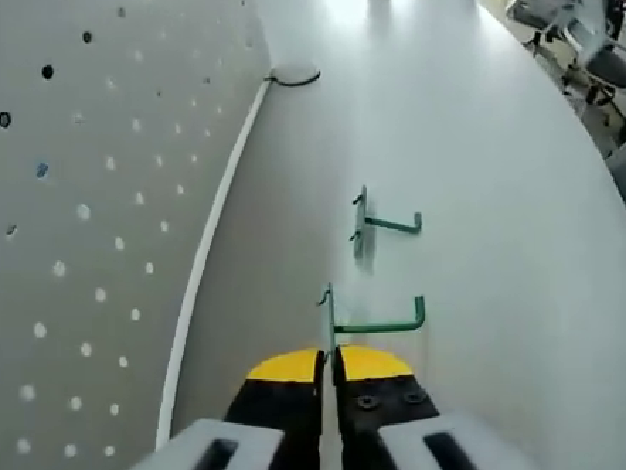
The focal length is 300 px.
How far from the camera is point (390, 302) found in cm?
16.5

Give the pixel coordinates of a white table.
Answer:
(489, 174)

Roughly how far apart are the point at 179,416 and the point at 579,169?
1.184 feet

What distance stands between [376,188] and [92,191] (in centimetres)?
17.3

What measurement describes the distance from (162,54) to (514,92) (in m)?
0.329

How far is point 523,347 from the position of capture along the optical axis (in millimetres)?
134

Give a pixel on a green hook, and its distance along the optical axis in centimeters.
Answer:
(377,327), 15.7 centimeters

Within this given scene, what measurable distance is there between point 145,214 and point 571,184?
306 millimetres

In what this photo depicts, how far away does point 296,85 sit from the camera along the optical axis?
0.288 meters

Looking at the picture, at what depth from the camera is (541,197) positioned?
179mm

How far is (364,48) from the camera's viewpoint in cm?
31.5

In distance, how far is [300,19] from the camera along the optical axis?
1.324 ft

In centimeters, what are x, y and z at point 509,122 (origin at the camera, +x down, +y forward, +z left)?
(-10.1, 22.1, -18.3)

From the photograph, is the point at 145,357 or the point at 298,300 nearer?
the point at 145,357

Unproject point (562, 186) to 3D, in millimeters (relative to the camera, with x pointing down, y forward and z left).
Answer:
(-35, 179, -204)

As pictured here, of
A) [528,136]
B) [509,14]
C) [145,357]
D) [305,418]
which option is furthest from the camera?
[509,14]

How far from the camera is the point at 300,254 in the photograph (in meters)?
0.189

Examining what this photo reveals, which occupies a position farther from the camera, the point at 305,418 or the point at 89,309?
the point at 89,309

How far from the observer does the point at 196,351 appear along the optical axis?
0.164 metres

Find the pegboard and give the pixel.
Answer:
(50,188)
